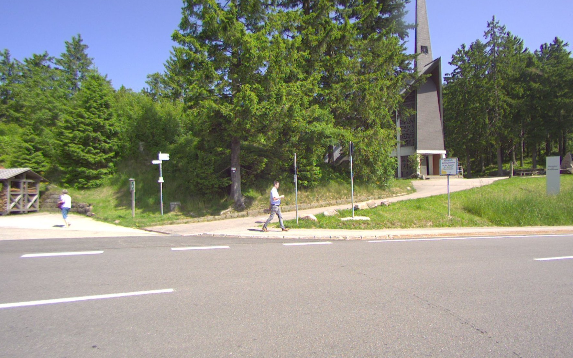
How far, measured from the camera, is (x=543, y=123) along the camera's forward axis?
45079 millimetres

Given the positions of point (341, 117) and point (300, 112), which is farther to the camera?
point (341, 117)

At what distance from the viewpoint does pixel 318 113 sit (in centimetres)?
1824

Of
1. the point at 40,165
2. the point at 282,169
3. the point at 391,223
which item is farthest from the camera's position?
the point at 40,165

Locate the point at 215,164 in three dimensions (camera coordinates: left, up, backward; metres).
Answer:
(4.12, 0.80, -18.33)

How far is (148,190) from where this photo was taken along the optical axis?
794 inches

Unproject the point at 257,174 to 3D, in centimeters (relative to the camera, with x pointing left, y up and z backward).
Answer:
(186, 26, -1995)

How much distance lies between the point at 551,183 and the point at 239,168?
2038 cm

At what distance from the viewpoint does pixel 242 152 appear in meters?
17.1

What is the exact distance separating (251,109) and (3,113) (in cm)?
6215

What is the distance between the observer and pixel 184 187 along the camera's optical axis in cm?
1981

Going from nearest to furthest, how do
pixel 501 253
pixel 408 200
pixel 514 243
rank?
1. pixel 501 253
2. pixel 514 243
3. pixel 408 200

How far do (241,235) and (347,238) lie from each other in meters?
3.34

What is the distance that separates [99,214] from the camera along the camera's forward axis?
1770 centimetres

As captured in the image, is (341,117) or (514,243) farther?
(341,117)

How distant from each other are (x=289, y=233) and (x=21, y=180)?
66.2 ft

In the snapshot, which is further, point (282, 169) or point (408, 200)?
point (282, 169)

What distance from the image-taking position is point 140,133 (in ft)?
80.0

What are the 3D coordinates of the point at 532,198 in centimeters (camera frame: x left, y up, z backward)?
(-1345, -104, -1770)

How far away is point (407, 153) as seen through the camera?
36.0 metres

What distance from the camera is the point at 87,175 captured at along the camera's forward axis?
22.3m

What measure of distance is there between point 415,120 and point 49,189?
35.6 meters

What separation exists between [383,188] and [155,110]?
18.2 metres
